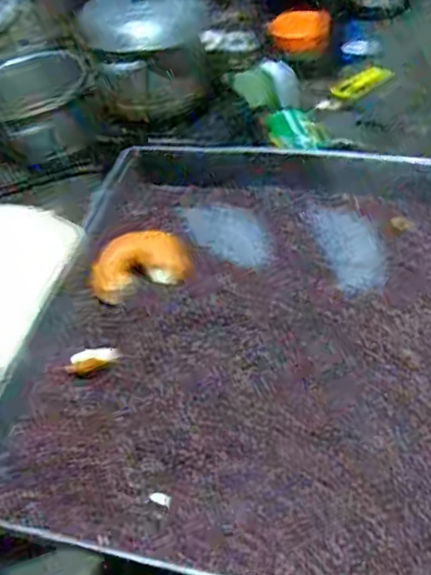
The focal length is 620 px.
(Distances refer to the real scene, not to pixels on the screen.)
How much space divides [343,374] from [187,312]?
0.174 m

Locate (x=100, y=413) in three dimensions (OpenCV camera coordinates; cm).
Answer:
(-10.9, 12.1, 59.3)

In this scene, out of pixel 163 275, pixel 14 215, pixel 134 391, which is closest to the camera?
pixel 134 391

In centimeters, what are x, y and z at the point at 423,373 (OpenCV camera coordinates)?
(19.2, 7.9, 55.3)

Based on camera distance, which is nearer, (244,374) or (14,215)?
(244,374)

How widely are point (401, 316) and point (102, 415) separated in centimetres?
30.5

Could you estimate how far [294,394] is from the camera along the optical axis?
0.571 metres

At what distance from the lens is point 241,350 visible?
0.611 m

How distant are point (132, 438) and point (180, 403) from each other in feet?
0.177

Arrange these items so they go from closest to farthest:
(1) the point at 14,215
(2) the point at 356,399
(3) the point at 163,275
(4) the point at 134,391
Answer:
(2) the point at 356,399
(4) the point at 134,391
(3) the point at 163,275
(1) the point at 14,215

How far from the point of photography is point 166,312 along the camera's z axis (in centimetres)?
64.1

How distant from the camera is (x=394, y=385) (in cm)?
54.9

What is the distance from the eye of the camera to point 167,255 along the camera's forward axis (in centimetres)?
69.3

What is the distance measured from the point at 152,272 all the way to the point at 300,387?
214 mm

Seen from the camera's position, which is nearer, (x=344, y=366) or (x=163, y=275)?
(x=344, y=366)

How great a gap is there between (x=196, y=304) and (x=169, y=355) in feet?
0.202

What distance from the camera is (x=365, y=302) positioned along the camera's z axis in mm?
614

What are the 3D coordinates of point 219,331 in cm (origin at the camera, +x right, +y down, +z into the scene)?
(0.4, 4.5, 62.6)

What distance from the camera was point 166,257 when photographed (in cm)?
69.2

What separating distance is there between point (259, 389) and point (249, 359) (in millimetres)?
34

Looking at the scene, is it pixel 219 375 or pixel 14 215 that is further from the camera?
pixel 14 215

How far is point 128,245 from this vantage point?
709 mm

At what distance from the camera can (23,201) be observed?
0.805 metres
